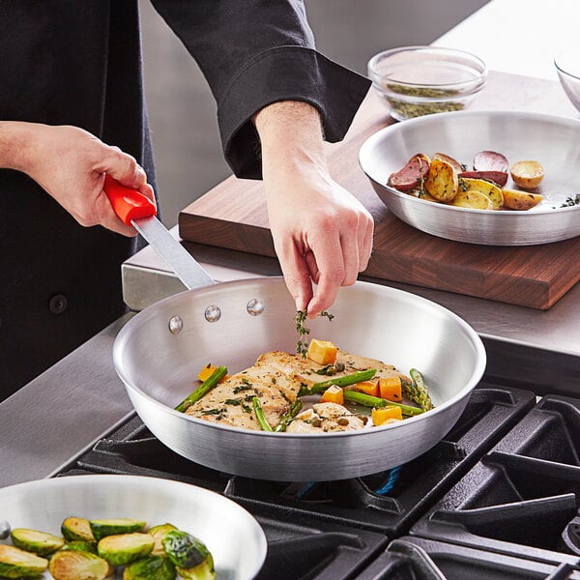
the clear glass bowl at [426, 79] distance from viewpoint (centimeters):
199
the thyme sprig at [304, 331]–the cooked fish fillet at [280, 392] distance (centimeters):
10
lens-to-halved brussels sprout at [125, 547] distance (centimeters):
113
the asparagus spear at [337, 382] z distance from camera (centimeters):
135
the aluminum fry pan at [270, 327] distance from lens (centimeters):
145
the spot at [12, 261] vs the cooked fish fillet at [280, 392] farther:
spot at [12, 261]
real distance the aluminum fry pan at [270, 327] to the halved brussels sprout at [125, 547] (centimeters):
36
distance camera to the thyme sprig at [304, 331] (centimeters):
142
